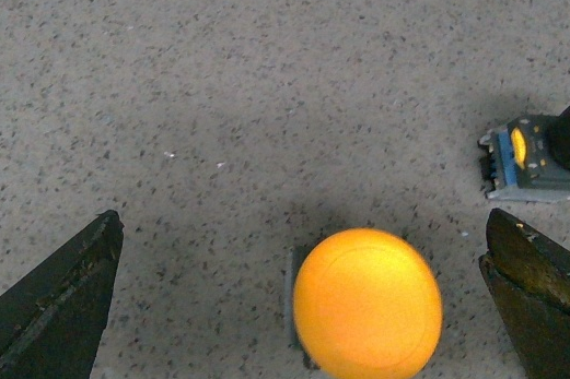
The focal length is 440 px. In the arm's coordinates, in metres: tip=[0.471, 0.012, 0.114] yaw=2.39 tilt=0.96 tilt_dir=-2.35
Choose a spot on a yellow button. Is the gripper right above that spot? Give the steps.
Yellow button: pixel (368, 303)
Going straight down, the gripper lands at: (266, 264)
Offset right in the picture ≈ 0.018 m
Offset up in the picture ≈ -0.018 m
Picture right, in the arm's axes = (cos(yaw), sin(yaw)) = (cos(2.39), sin(2.39)) = (-0.731, 0.683)
Picture up, in the arm's axes = (-sin(yaw), cos(yaw)) = (-0.683, -0.731)
Move = offset right × picture right + offset up × picture up = 0.018 × (-0.731, 0.683) + (-0.018) × (-0.683, -0.731) = (-0.001, 0.025) m
Goal = tip + move = (0.471, 0.012) + (-0.001, 0.025) = (0.470, 0.037) m
Length of the move = √((-0.001)² + 0.025²) = 0.025 m
Lined up (within 0.02 m)? 0.025 ≥ 0.02, so no
